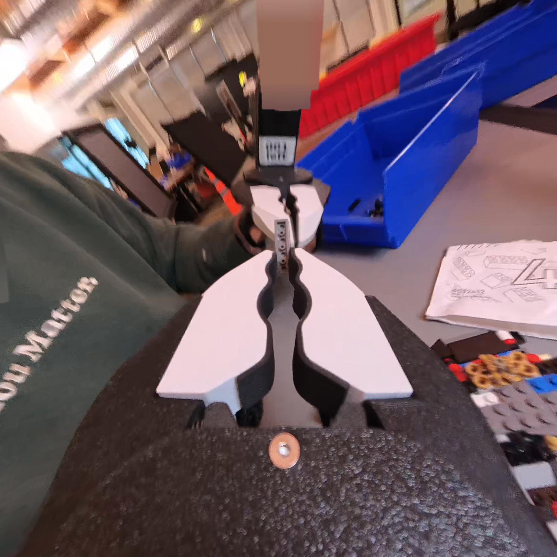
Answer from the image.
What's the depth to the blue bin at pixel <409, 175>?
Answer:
27.9 cm
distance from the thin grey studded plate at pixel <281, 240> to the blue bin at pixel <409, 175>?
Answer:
21.8 cm
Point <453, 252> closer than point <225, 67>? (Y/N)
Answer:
Y
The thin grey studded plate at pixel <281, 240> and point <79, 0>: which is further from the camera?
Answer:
point <79, 0>
